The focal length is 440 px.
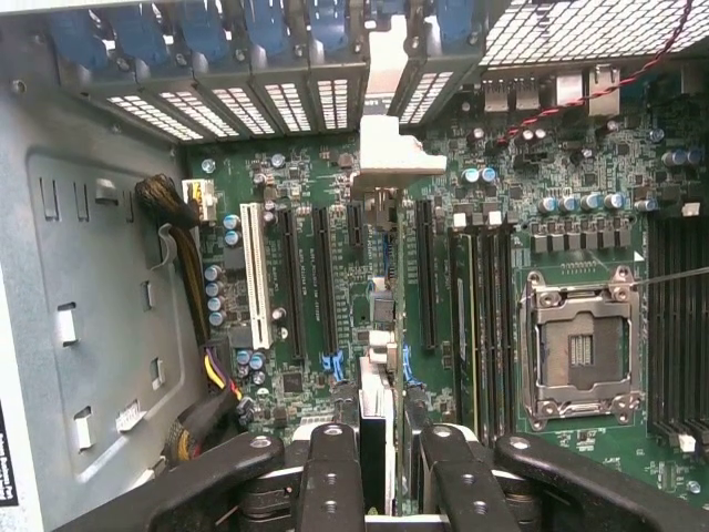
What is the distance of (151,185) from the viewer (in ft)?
0.640

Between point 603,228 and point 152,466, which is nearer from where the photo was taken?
point 152,466

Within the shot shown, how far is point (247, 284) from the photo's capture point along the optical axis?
0.878 feet

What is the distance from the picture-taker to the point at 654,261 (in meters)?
0.267

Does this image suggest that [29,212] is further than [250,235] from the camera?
No

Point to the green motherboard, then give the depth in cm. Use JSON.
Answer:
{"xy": [442, 331], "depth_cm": 27.1}

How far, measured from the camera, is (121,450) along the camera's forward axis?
176 mm

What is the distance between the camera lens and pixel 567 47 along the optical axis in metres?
0.204

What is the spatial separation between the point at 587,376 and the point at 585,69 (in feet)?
0.592

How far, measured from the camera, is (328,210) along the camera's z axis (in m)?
0.263

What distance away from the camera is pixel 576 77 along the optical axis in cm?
23.0

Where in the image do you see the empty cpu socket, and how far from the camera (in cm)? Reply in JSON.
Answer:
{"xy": [582, 349], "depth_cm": 27.1}

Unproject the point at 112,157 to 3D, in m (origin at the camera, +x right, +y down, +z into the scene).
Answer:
(-0.103, -0.049, 0.185)

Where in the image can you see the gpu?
(376, 331)

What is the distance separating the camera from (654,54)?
22.2 centimetres

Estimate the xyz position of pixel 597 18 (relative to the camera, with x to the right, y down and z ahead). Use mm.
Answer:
(99, -103, 175)

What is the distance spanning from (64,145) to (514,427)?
278mm

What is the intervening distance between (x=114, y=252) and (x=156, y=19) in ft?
0.307

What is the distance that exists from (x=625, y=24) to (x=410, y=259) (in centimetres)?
15.1

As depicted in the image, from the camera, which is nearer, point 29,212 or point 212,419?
point 29,212
